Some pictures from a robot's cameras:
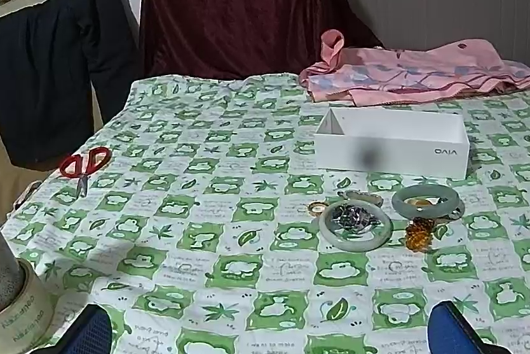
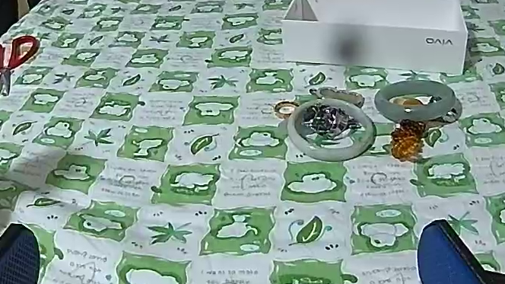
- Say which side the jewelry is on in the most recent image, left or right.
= right
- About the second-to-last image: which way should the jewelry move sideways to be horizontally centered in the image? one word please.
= left
